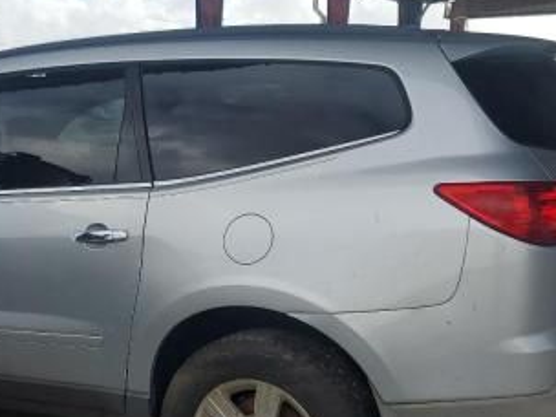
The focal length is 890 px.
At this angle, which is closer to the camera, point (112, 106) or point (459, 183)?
point (459, 183)

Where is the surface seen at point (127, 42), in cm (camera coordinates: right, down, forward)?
(-58, -63, 346)

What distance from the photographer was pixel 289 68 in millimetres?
3104

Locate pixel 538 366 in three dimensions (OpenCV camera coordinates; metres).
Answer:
(0.75, 0.46, 2.65)

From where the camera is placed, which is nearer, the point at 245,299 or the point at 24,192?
the point at 245,299

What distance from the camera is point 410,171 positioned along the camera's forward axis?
2774 mm

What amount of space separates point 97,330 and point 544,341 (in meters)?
1.51

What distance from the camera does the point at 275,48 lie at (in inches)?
124

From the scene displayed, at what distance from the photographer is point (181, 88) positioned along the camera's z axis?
326cm

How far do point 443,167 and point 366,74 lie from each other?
0.45 meters

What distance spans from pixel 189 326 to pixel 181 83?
89cm

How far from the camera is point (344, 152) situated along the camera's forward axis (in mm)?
2887

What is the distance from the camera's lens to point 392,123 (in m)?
2.88

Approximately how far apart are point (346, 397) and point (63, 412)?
48.5 inches

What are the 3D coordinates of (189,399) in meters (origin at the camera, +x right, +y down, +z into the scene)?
(-0.30, 0.65, 2.97)

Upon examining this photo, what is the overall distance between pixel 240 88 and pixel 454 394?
1.26 metres

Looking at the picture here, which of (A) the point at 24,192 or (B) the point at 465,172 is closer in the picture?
(B) the point at 465,172

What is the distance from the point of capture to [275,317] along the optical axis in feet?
9.58

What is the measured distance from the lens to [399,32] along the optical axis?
3.12 meters

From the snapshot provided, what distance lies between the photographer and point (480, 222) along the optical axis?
2.66 metres

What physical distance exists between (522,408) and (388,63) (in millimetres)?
1153
